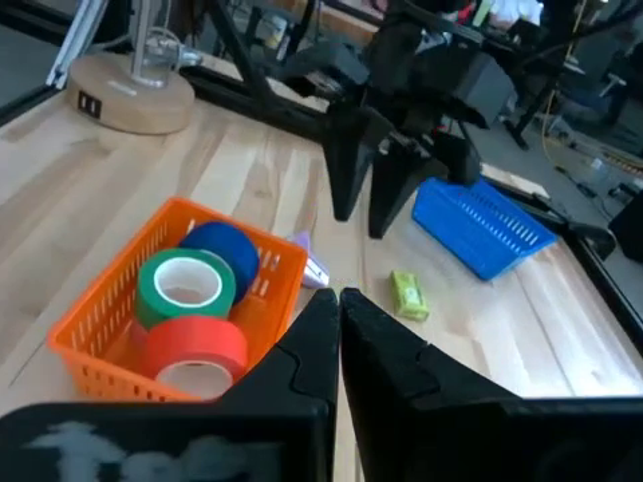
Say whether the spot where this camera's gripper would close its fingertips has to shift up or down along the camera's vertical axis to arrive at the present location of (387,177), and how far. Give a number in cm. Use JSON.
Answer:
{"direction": "up", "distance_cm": 6.8}

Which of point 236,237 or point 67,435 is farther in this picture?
point 236,237

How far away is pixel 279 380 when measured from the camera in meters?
0.06

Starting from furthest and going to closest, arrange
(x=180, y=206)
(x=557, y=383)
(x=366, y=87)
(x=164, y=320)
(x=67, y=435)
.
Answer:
1. (x=557, y=383)
2. (x=180, y=206)
3. (x=366, y=87)
4. (x=164, y=320)
5. (x=67, y=435)

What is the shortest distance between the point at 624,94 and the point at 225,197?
5166 mm

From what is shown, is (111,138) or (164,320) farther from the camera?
(111,138)

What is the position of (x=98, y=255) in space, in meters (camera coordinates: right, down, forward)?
(-0.170, 0.011, 0.326)

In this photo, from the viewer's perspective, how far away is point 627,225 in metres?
3.16

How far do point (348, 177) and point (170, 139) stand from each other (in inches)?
10.77

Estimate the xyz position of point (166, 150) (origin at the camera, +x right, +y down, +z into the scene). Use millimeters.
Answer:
(-169, -99, 469)

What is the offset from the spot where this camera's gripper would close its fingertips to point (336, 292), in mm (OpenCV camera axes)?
(7, 28, 286)

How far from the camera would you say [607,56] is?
13.674ft

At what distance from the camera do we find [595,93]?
4373mm

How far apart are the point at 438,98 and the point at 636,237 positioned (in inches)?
136.19

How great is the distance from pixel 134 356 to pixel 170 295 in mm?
50

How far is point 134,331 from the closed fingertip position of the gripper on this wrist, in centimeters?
20.5

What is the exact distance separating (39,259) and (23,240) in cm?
2.3

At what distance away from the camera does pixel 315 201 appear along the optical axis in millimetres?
503

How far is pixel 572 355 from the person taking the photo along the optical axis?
46.0 cm

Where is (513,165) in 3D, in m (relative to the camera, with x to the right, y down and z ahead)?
(1.519, -0.600, 3.496)

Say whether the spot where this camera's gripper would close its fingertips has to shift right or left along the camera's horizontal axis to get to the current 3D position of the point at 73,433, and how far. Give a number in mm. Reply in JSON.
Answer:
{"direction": "left", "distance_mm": 26}

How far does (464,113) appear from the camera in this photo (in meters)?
0.30

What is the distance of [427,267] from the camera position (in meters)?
0.48

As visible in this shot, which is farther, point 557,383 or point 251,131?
point 251,131

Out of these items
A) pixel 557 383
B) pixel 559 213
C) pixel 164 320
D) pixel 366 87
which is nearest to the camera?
pixel 164 320

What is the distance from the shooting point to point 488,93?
28.5cm

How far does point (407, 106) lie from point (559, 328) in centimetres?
32.6
